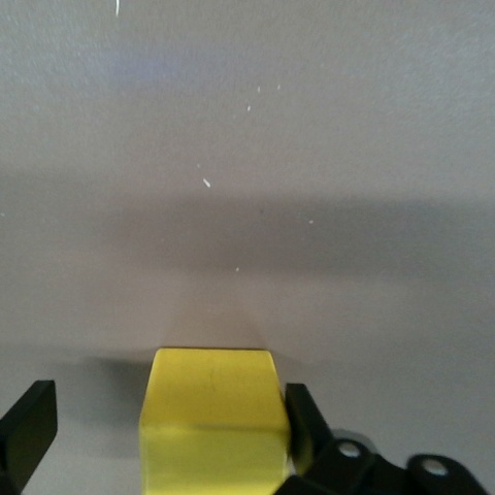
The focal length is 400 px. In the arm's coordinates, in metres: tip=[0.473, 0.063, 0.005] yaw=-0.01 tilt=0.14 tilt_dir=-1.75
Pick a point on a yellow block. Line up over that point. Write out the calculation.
Yellow block: pixel (213, 418)
Where the gripper would land: (174, 394)
Offset right in the image ≈ 0.016 m
Offset up in the image ≈ 0.015 m (as if seen from straight overhead; perspective puts the point's pixel below the landing spot)
Image right, in the arm's axes = (cos(yaw), sin(yaw)) = (cos(-0.01), sin(-0.01)) = (1.000, -0.010)
Image up, in the arm's axes = (-sin(yaw), cos(yaw)) = (0.010, 1.000)
Move = offset right * image right + offset up * image up = 0.016 * (1.000, -0.010) + 0.015 * (0.010, 1.000) = (0.016, 0.015) m
New position = tip + move = (0.473, 0.063) + (0.016, 0.015) = (0.489, 0.078) m
Distance to move = sqrt(0.016^2 + 0.015^2) = 0.022 m
Lined up before the move (within 0.02 m)? 0.022 >= 0.02, so no
